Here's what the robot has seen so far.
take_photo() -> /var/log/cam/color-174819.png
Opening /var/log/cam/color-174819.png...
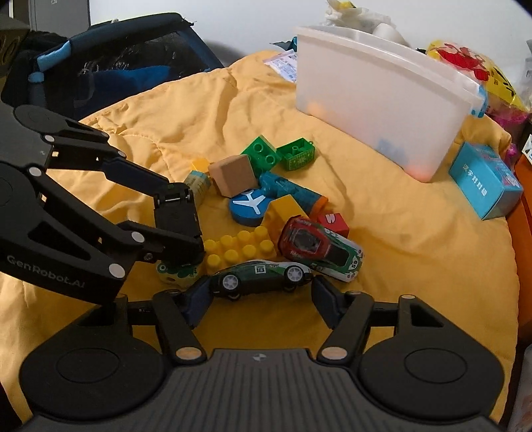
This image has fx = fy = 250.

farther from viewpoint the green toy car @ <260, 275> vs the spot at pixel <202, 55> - The spot at pixel <202, 55>
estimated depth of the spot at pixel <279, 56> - 18.4 inches
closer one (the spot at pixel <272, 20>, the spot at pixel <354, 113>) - The spot at pixel <354, 113>
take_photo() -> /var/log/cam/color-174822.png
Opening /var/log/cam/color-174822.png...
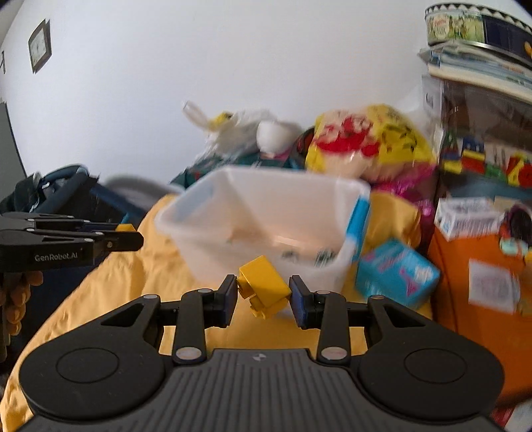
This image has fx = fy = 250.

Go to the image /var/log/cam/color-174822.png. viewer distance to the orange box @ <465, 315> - 7.9 inches
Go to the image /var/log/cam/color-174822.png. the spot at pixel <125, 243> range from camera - 7.2 inches
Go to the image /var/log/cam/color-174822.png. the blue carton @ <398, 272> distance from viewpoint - 11.6 inches
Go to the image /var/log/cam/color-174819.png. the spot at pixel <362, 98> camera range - 10.6 inches
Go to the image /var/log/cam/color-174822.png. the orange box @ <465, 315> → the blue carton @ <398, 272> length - 4.6 inches
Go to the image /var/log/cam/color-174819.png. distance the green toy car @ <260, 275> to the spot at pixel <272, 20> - 37.2 inches
